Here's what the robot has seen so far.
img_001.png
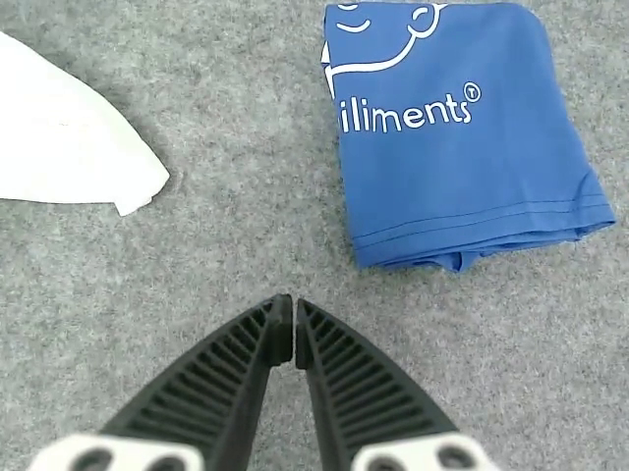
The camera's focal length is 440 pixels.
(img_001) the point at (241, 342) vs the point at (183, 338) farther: The point at (183, 338).
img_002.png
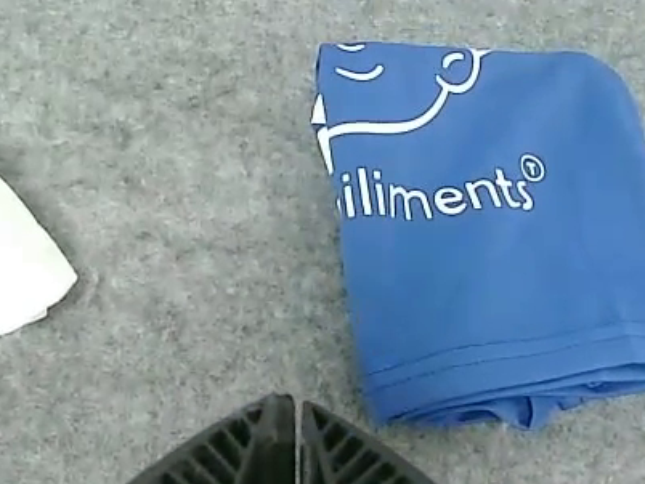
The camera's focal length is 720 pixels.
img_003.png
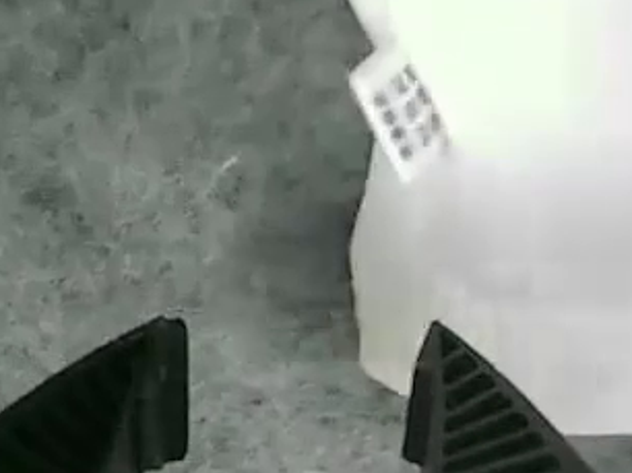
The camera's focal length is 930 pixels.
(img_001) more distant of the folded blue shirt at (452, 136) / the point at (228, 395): The folded blue shirt at (452, 136).
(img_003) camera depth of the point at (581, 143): 132 millimeters.
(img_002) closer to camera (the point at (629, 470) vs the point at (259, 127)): The point at (629, 470).
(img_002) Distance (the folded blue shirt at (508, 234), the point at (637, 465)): 104 millimeters.
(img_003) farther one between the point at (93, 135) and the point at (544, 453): The point at (93, 135).
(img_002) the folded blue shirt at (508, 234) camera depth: 281 millimeters.
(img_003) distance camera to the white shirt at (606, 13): 123 millimeters.
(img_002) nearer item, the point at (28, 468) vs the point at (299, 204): The point at (28, 468).
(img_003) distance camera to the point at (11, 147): 129 millimeters.
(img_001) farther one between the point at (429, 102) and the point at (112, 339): The point at (429, 102).
